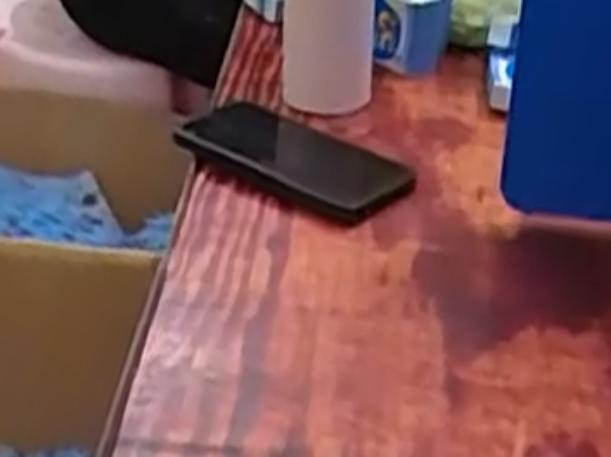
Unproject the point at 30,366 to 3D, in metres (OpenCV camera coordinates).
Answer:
(-0.182, 0.090, 0.818)

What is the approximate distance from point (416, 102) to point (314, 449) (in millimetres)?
379

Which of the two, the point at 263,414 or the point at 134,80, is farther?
the point at 134,80

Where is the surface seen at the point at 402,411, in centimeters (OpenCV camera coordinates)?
(4.9, 9.3, 62.6)

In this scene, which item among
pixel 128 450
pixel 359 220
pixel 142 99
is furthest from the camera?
pixel 142 99

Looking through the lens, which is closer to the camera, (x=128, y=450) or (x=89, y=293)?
(x=128, y=450)

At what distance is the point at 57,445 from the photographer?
2.813 ft

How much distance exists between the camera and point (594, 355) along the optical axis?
0.668 m

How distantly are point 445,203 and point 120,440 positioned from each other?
294mm

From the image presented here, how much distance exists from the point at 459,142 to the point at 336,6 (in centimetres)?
13.3

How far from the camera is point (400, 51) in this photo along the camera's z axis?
957mm

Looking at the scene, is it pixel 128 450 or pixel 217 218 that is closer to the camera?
pixel 128 450

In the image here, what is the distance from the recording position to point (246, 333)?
26.80 inches

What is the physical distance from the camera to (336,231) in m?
0.760

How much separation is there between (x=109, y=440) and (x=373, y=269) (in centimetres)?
21.2

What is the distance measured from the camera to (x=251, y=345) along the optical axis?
0.674 metres

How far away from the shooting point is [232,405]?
0.640m

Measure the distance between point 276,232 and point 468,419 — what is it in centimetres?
20.0

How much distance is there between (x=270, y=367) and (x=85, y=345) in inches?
7.09

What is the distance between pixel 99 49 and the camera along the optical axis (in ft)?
4.238

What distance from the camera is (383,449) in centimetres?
60.3

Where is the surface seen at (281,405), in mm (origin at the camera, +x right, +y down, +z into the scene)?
(-12, 91, 636)

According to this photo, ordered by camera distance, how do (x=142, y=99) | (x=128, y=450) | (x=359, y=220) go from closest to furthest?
(x=128, y=450) < (x=359, y=220) < (x=142, y=99)
